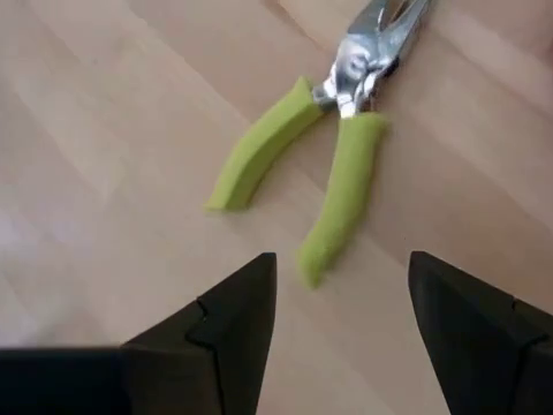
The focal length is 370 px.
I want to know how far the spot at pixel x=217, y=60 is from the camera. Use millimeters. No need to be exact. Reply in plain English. In camera coordinates, the spot at pixel x=217, y=60 has a depth of 201 millimetres.
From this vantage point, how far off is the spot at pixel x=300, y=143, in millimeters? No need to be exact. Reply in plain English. From where the picture was taken, the spot at pixel x=300, y=143 is about 179 millimetres away.
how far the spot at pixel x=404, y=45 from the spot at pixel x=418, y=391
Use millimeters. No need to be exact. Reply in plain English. The real-world distance between the spot at pixel x=404, y=45 and the spot at pixel x=418, y=391 is approximately 147 millimetres.
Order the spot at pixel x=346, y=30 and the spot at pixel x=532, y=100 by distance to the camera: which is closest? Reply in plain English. The spot at pixel x=346, y=30 and the spot at pixel x=532, y=100 differ in depth, and the closer of them is the spot at pixel x=532, y=100.
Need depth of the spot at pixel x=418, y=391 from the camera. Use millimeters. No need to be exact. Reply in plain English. Looking through the camera, the spot at pixel x=418, y=391 is about 153 millimetres away.
